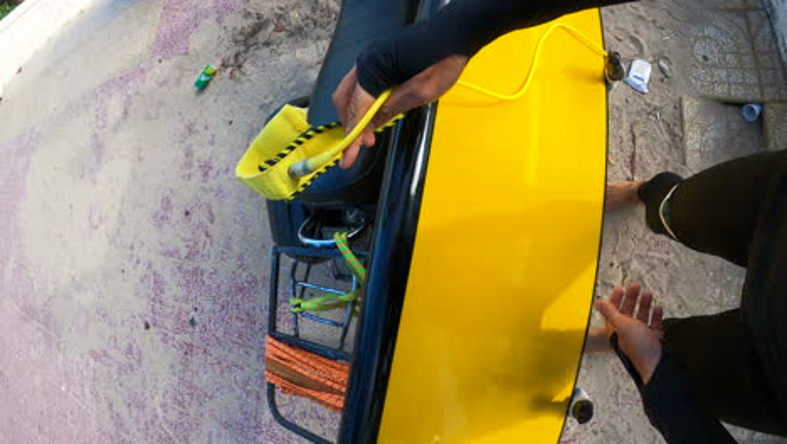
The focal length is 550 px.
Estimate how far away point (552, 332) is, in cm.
140.3
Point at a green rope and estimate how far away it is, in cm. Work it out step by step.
Pixel: (335, 298)
Opposite edges: (303, 311), (355, 256)
Size in pixels = √((355 − 303)² + (311 − 256)²) = 76 px
Real size ≈ 17.4 cm
Depth = focal length × real size ÷ size in pixels = 550 × 17.4 ÷ 76 = 125.9 cm
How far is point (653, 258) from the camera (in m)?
1.892
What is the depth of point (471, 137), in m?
1.277
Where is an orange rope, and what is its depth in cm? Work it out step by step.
Pixel: (306, 374)
Opposite edges: (266, 354), (345, 392)
Size in pixels = √((345 − 266)² + (392 − 354)²) = 88 px
Real size ≈ 21.5 cm
Depth = focal length × real size ÷ size in pixels = 550 × 21.5 ÷ 88 = 134.4 cm
